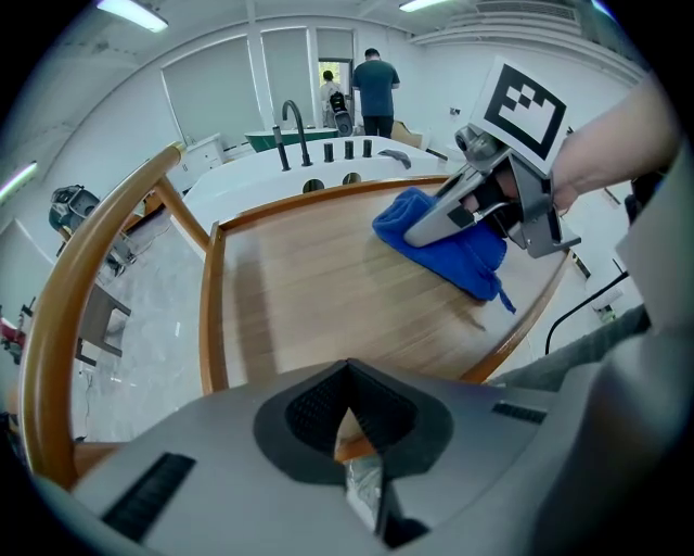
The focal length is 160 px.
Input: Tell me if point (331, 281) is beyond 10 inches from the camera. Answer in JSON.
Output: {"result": false}
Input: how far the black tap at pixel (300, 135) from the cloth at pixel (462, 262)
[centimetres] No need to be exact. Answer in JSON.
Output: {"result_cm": 77}
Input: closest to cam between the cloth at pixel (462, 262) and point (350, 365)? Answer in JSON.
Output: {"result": "point (350, 365)"}
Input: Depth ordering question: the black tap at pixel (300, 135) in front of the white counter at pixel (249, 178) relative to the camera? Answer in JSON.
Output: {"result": true}
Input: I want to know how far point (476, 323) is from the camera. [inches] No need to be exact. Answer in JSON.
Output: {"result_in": 6}
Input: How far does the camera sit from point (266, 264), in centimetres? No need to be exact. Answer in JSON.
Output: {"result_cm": 18}
